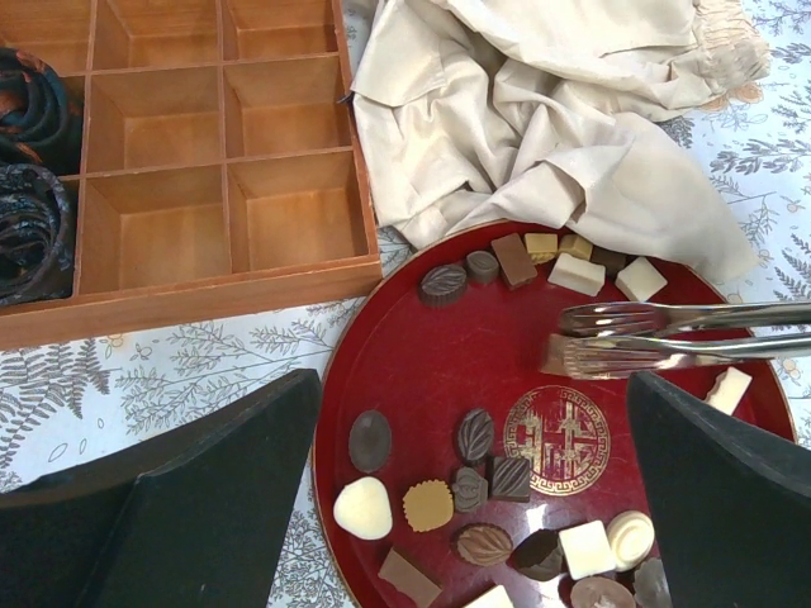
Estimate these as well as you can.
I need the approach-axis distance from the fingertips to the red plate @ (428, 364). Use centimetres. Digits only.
12.1
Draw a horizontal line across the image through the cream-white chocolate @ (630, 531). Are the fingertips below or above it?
above
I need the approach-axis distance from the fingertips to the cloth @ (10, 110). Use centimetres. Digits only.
21.8
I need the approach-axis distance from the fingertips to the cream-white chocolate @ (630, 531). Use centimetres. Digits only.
2.5
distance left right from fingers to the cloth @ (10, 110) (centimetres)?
28.1 to the left
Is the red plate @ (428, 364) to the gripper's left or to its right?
left
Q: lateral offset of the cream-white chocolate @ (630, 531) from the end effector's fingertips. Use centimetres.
9.0 to the right
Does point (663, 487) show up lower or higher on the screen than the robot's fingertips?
lower
